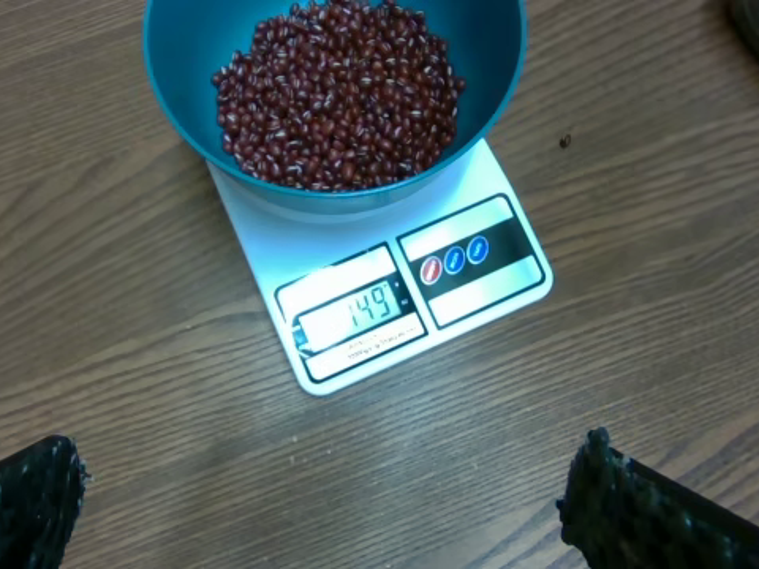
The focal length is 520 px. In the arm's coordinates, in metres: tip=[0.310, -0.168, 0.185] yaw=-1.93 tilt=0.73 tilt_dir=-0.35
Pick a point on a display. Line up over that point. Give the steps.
Display: at (354, 310)
Spot straight below the gripper: (334, 442)
Error right in the image ≈ 0.012 m
Error up in the image ≈ 0.068 m
Image right, in the arm's axes = (cos(yaw), sin(yaw)) = (cos(-1.93), sin(-1.93)) = (-0.352, -0.936)
Image up, in the arm's axes = (-sin(yaw), cos(yaw)) = (0.936, -0.352)
Move = error right × image right + error up × image up = 0.012 × (-0.352, -0.936) + 0.068 × (0.936, -0.352) = (0.059, -0.035) m
Goal = tip + move = (0.310, -0.168) + (0.059, -0.035) = (0.369, -0.203) m
Distance to move = √(0.059² + (-0.035)²) = 0.069 m
Already lined up (within 0.02 m)? 0.069 ≥ 0.02, so no
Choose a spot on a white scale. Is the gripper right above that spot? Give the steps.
White scale: at (508, 288)
Spot straight below the gripper: (334, 442)
Error right in the image ≈ 0.095 m
Error up in the image ≈ 0.082 m
Image right, in the arm's axes = (cos(yaw), sin(yaw)) = (cos(-1.93), sin(-1.93)) = (-0.352, -0.936)
Image up, in the arm's axes = (-sin(yaw), cos(yaw)) = (0.936, -0.352)
Move = error right × image right + error up × image up = 0.095 × (-0.352, -0.936) + 0.082 × (0.936, -0.352) = (0.043, -0.118) m
Goal = tip + move = (0.310, -0.168) + (0.043, -0.118) = (0.353, -0.286) m
Distance to move = √(0.043² + (-0.118)²) = 0.126 m
Lined up (within 0.02 m)? 0.126 ≥ 0.02, so no
